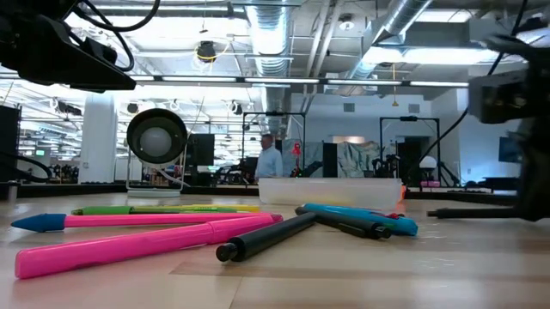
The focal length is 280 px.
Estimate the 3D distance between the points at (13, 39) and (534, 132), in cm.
46.4
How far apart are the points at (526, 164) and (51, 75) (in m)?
0.450
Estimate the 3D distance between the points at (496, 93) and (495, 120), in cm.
2.4
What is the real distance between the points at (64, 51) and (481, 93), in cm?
37.2
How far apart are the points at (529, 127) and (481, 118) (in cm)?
6.4
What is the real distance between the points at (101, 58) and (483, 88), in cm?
36.6
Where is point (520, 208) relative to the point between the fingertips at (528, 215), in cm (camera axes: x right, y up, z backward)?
-0.5, 0.6, -0.3
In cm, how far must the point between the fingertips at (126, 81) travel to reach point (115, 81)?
1.5
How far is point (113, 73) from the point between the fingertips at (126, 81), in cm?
1.7
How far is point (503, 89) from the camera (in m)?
0.208
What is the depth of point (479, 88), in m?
0.232
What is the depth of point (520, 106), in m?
0.217
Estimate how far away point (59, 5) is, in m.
0.292
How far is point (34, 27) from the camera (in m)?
0.241
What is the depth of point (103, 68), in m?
0.272
